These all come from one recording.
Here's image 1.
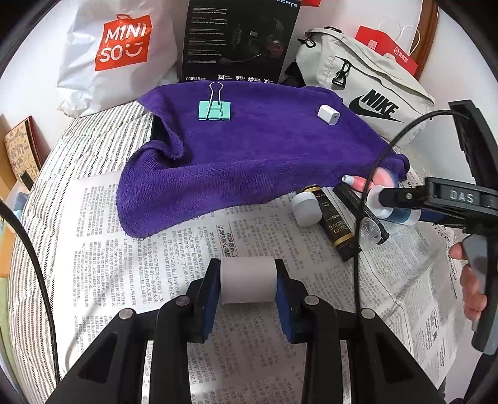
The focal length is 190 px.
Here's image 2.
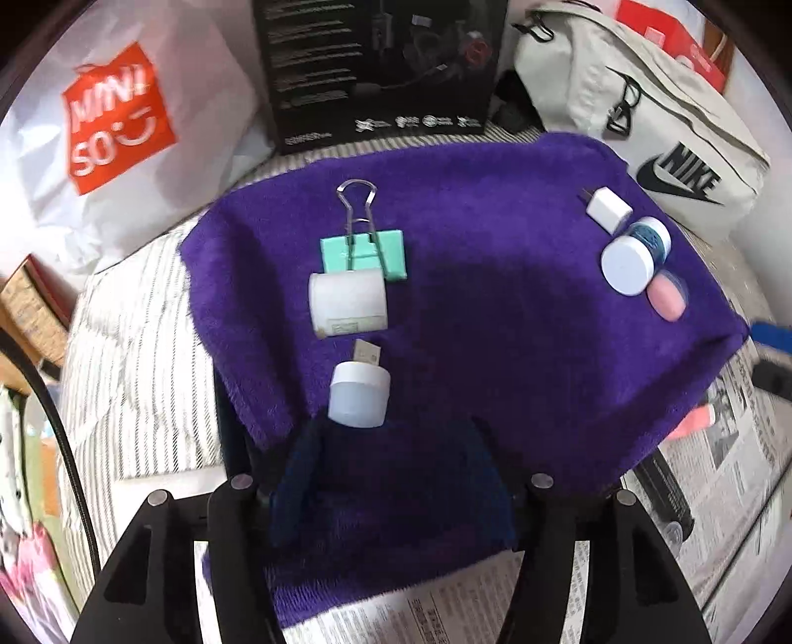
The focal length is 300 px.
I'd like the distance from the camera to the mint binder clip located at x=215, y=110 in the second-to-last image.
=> Looks like 21.7 cm.
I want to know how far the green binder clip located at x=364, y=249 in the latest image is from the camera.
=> 14.7 cm or so.
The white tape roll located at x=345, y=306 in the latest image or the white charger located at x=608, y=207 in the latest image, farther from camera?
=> the white charger
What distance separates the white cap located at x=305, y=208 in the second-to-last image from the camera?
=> The depth is 14.8 cm.
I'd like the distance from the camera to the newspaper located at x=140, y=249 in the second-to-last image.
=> Looks like 12.2 cm.
